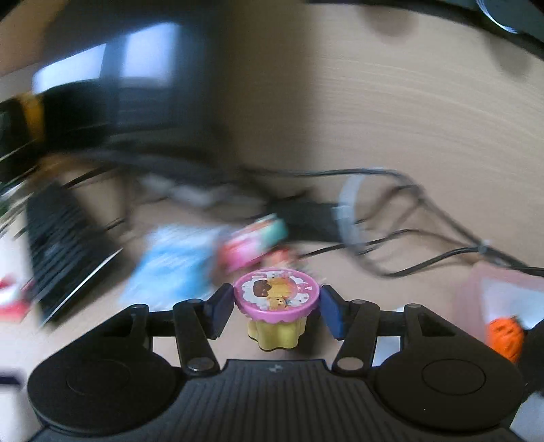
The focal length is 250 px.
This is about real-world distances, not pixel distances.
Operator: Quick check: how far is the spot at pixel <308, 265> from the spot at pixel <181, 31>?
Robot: around 28.9 cm
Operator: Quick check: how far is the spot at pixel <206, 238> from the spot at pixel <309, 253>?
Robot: around 12.1 cm
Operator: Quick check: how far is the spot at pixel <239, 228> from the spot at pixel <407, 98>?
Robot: around 24.5 cm
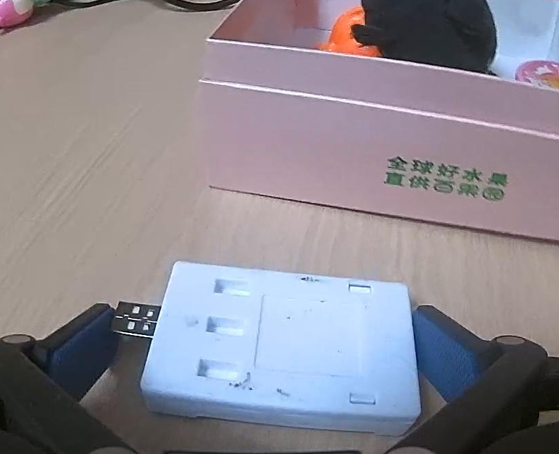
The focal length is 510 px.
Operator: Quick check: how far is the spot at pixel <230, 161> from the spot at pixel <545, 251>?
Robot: around 14.2 cm
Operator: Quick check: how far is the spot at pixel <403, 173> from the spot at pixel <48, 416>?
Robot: around 15.8 cm
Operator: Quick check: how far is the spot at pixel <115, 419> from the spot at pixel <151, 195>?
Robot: around 10.8 cm
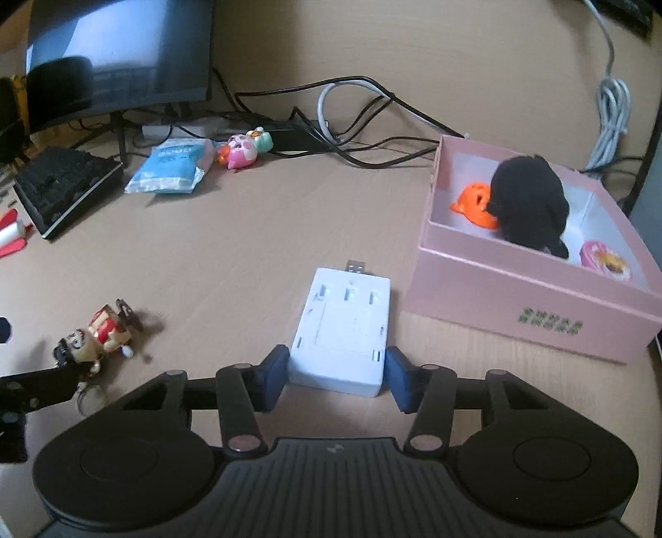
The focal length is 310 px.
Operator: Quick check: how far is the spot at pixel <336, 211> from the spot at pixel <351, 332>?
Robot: around 16.6 cm
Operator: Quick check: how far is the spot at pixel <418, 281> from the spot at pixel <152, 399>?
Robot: around 15.4 cm
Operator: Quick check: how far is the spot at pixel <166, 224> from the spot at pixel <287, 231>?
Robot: around 12.6 cm
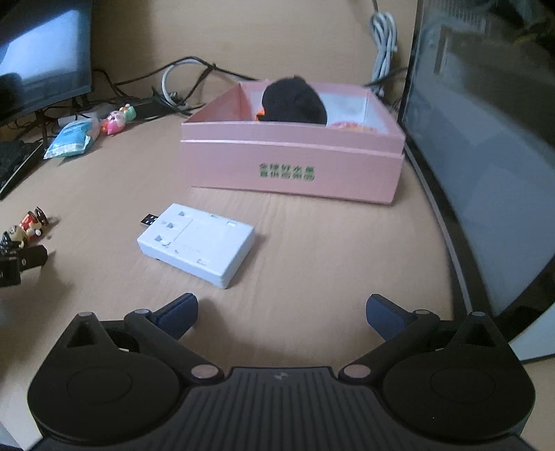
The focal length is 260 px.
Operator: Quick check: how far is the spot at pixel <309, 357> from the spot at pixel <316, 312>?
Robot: around 3.0 cm
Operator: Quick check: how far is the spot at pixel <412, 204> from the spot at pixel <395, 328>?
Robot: around 18.8 cm
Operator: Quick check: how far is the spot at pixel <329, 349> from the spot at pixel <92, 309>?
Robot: around 16.3 cm
